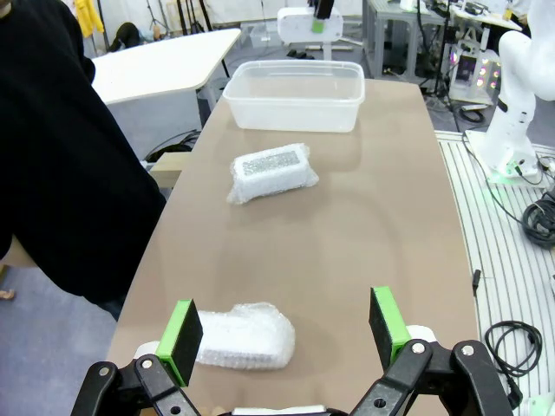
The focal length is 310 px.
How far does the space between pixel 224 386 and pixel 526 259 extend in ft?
2.404

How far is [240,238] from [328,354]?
0.840ft

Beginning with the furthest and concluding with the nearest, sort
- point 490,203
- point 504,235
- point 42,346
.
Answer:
1. point 42,346
2. point 490,203
3. point 504,235

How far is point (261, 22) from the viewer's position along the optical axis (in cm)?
373.7

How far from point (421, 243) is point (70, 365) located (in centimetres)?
175.9

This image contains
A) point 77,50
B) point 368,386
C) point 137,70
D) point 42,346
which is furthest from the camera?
point 42,346

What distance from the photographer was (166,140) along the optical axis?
7.607 feet

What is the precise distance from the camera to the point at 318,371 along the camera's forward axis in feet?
1.345

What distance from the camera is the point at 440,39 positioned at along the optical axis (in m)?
2.027

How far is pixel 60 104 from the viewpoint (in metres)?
0.430

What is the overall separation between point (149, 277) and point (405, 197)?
0.511 metres

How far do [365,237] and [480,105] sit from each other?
241.8cm

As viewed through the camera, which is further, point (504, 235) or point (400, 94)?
point (400, 94)

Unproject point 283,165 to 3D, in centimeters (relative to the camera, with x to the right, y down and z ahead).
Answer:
(0.5, -9.0, 59.7)

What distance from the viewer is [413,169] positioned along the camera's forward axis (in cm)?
63.8

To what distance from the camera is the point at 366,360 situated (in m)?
0.411

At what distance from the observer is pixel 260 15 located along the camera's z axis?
3.664m

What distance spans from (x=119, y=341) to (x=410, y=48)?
100.68 inches

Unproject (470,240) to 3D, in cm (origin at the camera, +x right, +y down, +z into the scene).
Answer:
(45.5, 6.6, 65.9)

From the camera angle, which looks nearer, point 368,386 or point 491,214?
point 368,386

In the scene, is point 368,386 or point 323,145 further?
point 323,145

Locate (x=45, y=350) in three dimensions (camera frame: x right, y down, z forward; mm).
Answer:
(-1359, 796, 1335)

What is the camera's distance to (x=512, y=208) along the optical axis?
0.704 m
